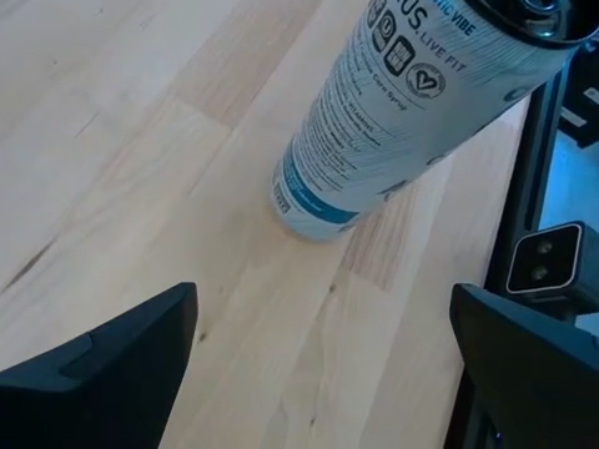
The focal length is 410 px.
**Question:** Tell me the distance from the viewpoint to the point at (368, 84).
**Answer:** 13.1 cm

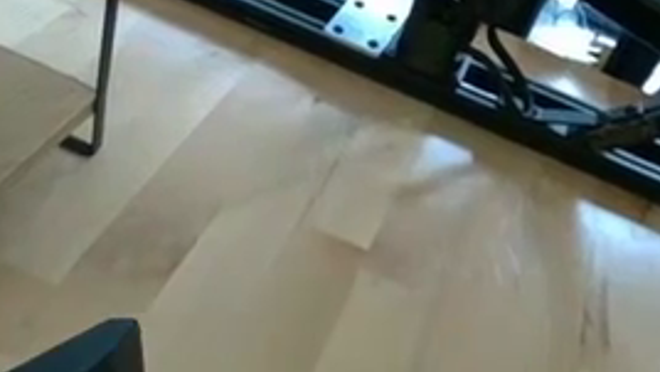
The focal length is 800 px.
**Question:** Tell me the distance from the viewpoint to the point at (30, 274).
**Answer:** 41.4 cm

